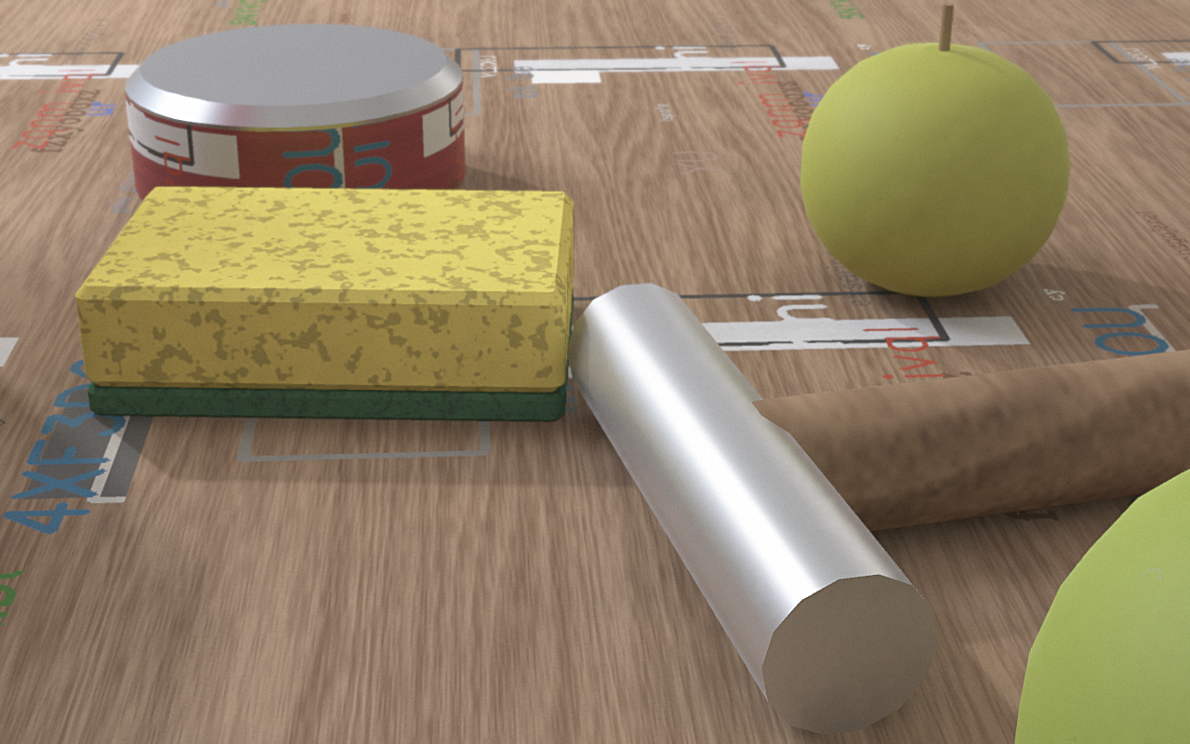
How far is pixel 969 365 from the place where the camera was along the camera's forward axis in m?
0.38

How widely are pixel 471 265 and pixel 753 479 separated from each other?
98 mm

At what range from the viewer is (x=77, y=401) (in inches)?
14.07

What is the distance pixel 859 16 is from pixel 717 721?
0.43 m

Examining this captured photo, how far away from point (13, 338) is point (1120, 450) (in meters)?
0.23

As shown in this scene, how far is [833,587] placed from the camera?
249mm

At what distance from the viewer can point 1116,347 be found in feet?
1.26

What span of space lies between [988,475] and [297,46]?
0.24 m

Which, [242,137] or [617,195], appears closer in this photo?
[242,137]

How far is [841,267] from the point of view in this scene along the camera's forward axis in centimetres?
42.5

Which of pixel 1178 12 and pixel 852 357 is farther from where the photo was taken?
pixel 1178 12

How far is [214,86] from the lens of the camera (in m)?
0.43

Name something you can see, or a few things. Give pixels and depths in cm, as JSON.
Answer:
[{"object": "can", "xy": [297, 112], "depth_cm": 42.1}]

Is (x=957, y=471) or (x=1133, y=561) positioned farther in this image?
(x=957, y=471)

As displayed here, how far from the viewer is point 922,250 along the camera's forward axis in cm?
38.3

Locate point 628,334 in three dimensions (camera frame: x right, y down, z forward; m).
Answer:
(0.006, -0.007, 0.328)

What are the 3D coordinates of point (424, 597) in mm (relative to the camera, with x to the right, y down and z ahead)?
(-28, 37, 293)

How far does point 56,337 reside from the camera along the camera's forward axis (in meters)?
0.39
